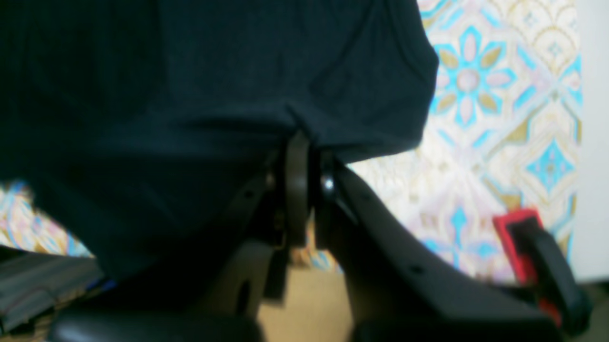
1. What's the distance from my viewpoint to pixel (x=372, y=152) (cm)? Round it.
Roughly 19 centimetres.
2. Please report the distance between the lens and pixel (x=458, y=54). [cm] Round it.
Roughly 19 centimetres.
3. Work out how far pixel (x=382, y=109) is from pixel (x=144, y=206). [cm] Round it.
Roughly 20 centimetres.
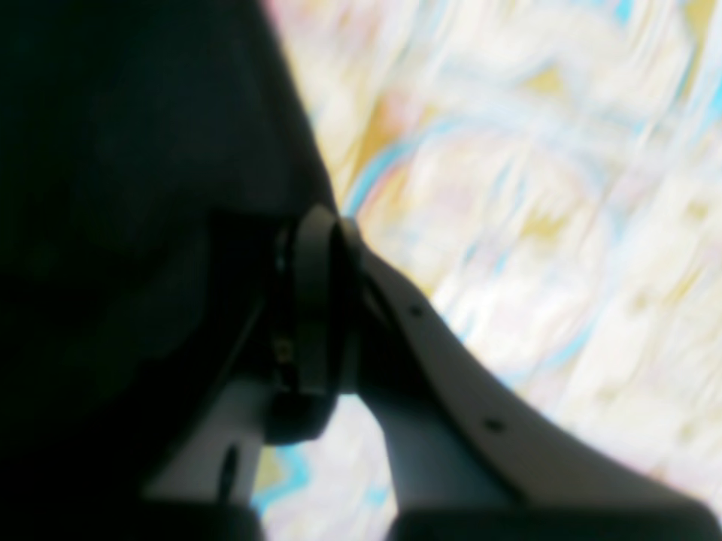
4. What's the distance from my viewpoint to pixel (x=320, y=457) (cm)? Round it.
Roughly 12 centimetres.
5. Please report the distance between the lens and pixel (x=426, y=452). [cm] Round it.
Roughly 7 centimetres.
6. Work out how far pixel (x=708, y=121) is from pixel (x=572, y=459). [cm] Round it.
Roughly 12 centimetres.
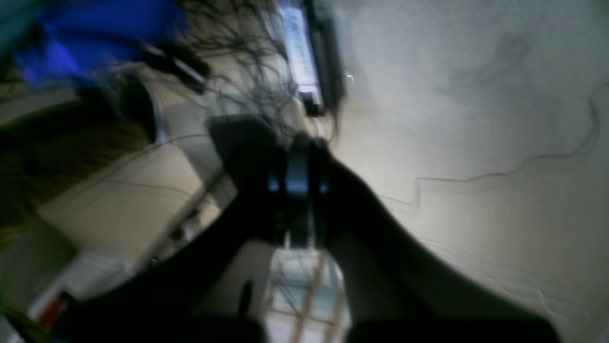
7. What's the distance from my viewpoint to pixel (x=478, y=22) (cm)? Round it.
Roughly 19 centimetres.
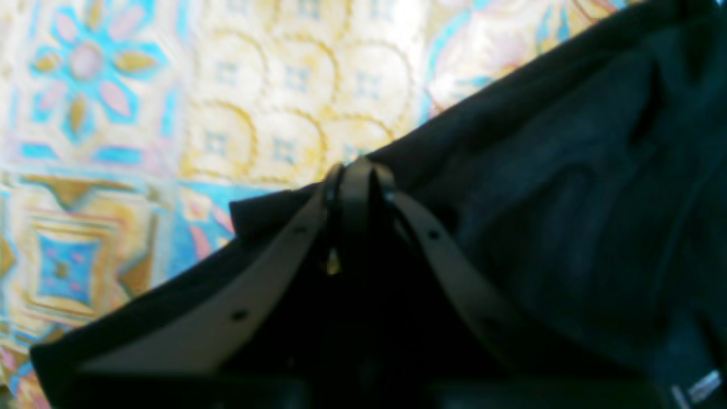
8. What's the distance from my viewpoint to pixel (x=170, y=95) (cm)? Round it.
Roughly 14 centimetres.
